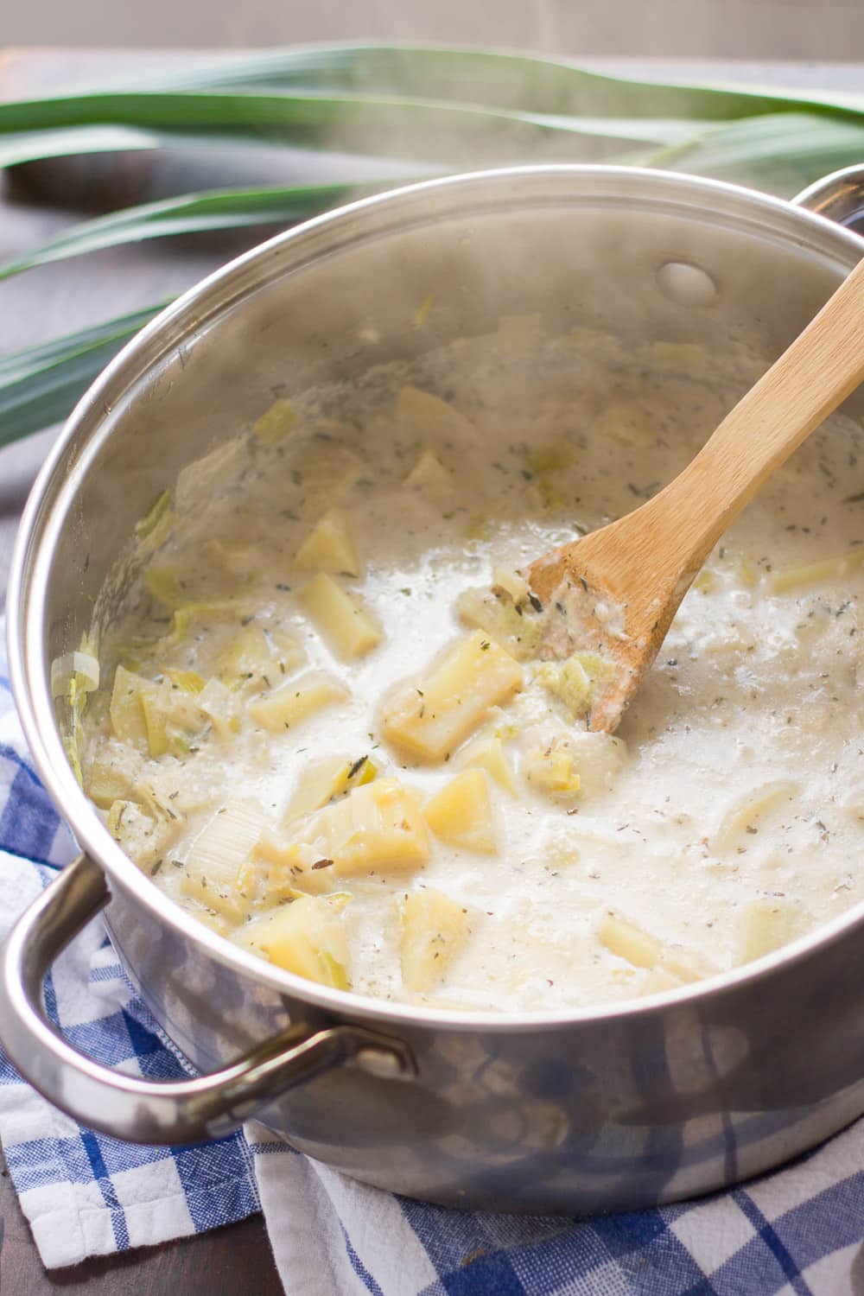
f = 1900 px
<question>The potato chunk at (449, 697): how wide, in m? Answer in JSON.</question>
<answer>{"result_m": 0.017}</answer>
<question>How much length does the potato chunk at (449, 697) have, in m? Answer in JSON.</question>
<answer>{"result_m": 0.034}</answer>
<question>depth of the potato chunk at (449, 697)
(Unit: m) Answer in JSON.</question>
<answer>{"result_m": 0.447}</answer>
